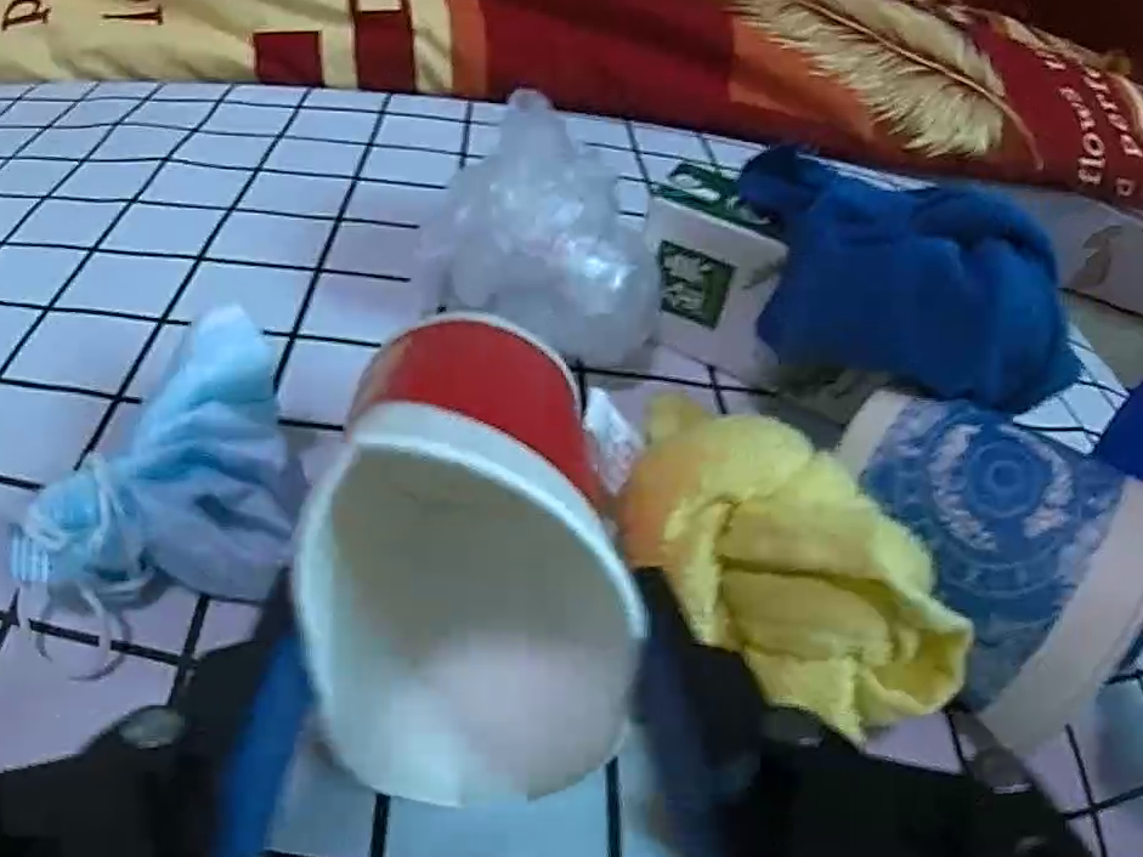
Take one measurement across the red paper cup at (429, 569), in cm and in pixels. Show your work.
Real size: about 4.5 cm
Opposite edges: (295, 602), (604, 528)
Size in pixels = sqrt((604 - 295)^2 + (602 - 528)^2) = 318 px
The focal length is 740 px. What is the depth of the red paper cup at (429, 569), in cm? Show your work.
Distance from the camera = focal length * real size / size in pixels = 740 * 4.5 / 318 = 10.5 cm
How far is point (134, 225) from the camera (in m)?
0.271
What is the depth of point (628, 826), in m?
0.127
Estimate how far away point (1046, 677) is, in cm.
11.0
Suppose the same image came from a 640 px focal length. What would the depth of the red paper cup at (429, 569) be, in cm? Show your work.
Distance from the camera = focal length * real size / size in pixels = 640 * 4.5 / 318 = 9.1 cm
